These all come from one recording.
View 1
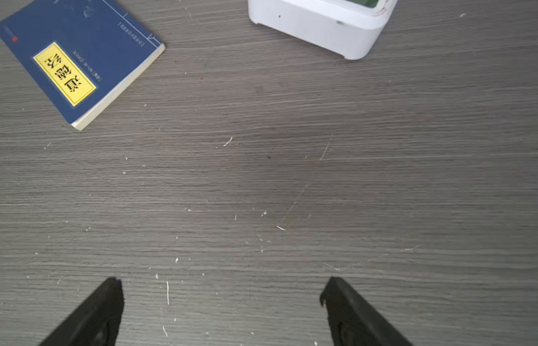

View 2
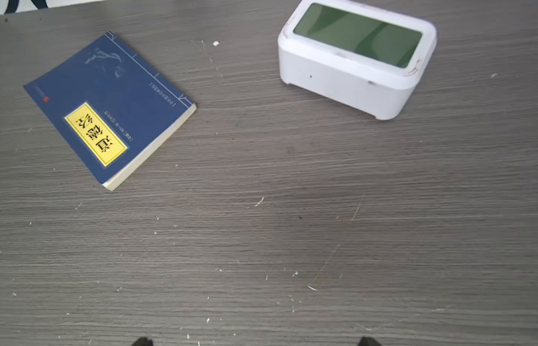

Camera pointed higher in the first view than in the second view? No.
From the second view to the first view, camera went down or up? Down.
